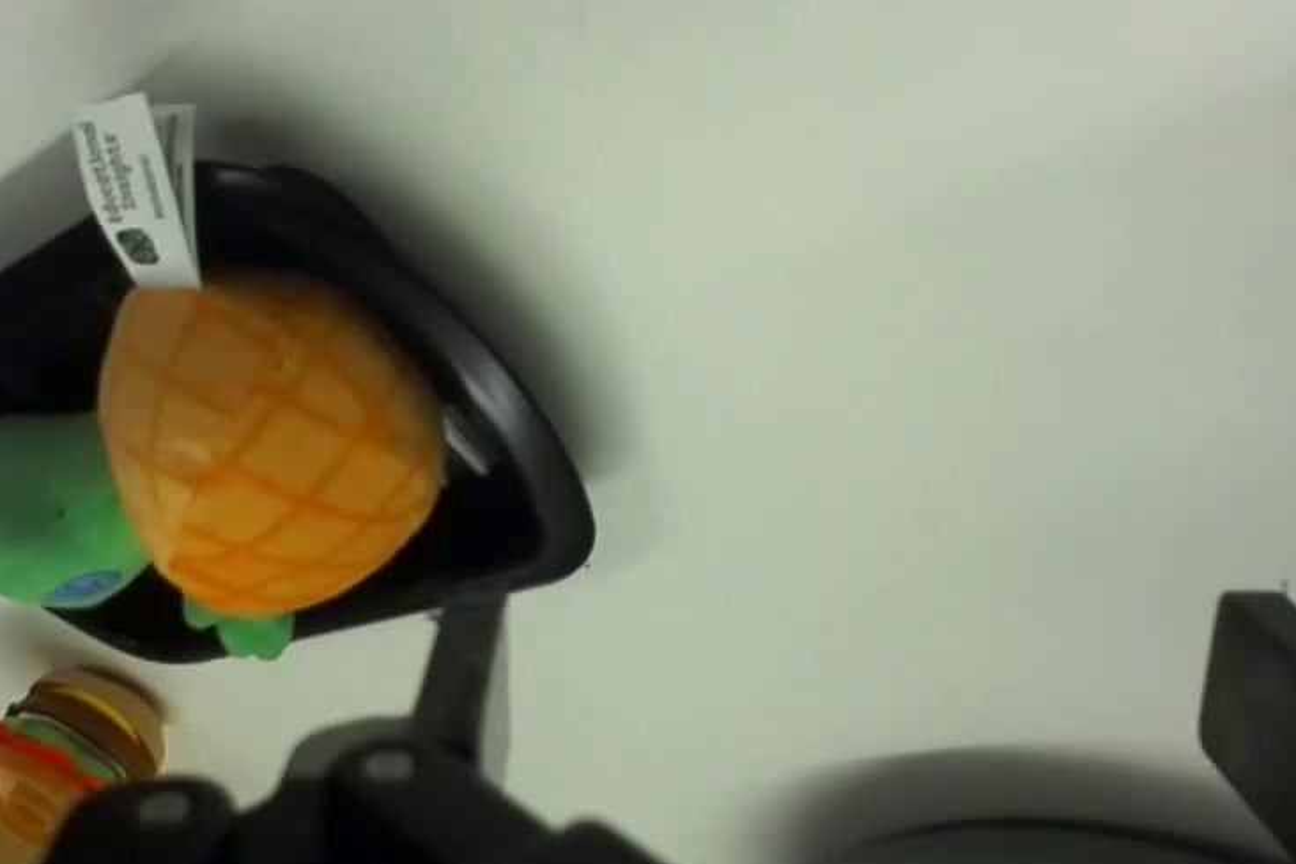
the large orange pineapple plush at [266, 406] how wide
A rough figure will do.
8 centimetres.

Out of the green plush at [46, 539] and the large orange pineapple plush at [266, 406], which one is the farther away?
The green plush.

